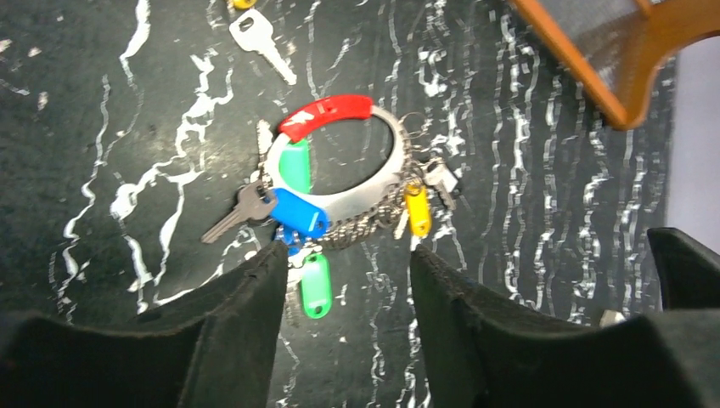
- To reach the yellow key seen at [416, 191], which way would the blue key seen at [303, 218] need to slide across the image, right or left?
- Right
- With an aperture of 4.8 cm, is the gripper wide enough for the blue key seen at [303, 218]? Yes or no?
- Yes
